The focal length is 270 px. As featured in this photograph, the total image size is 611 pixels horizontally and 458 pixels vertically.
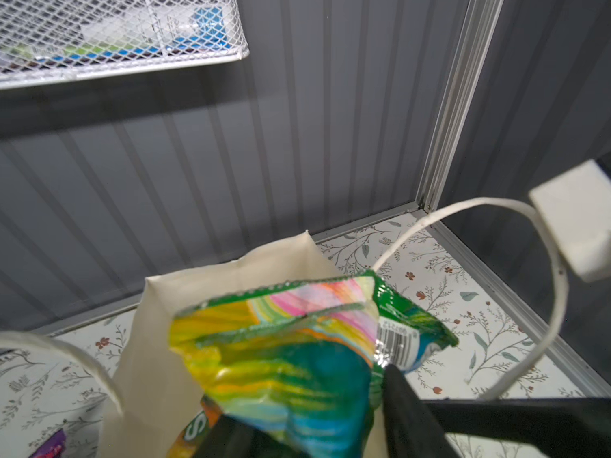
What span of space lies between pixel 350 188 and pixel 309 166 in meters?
0.114

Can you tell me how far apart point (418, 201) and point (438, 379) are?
0.395m

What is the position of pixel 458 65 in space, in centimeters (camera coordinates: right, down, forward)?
(26.7, -26.7, 45.5)

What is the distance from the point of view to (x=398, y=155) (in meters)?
0.547

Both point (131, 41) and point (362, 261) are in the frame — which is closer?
point (131, 41)

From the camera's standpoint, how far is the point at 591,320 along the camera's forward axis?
0.381 metres

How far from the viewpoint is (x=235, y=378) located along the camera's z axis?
0.238 ft

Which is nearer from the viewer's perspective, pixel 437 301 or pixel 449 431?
pixel 449 431

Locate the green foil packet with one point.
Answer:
[291,362]

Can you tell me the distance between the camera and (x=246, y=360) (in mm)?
74

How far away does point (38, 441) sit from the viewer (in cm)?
36.3

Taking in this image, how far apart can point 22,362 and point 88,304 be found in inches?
4.01

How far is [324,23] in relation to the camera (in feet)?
1.170

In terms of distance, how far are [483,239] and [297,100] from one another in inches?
17.47

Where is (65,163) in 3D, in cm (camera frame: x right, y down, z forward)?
(-29.7, -7.7, 36.0)

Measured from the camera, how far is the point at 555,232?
8.5 centimetres

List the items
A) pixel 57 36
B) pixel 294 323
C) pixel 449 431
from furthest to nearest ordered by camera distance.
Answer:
pixel 57 36
pixel 449 431
pixel 294 323

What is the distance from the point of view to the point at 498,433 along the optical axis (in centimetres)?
9.2
